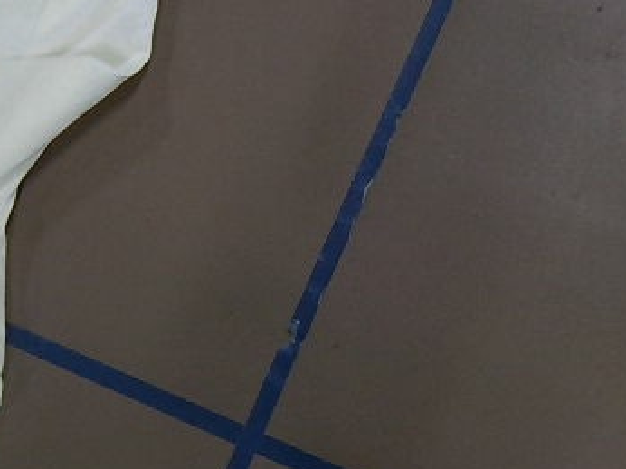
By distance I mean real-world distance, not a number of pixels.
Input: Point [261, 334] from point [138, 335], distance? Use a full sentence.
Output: Measured point to point, point [261, 334] and point [138, 335] are 6.1 centimeters apart.
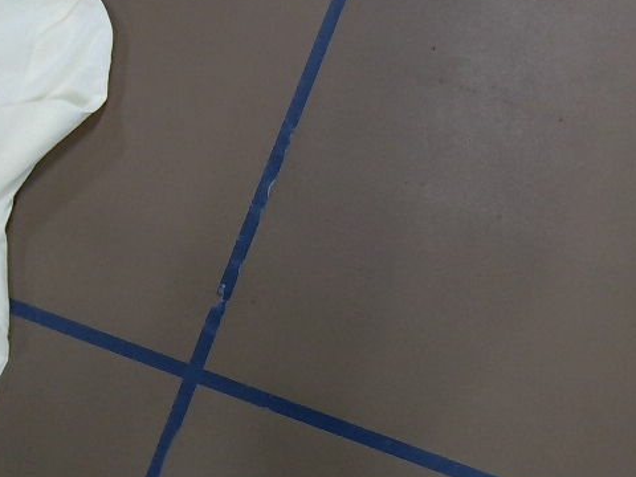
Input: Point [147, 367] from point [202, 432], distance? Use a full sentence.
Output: Measured point to point, point [147, 367] and point [202, 432] are 5.5 centimeters apart.
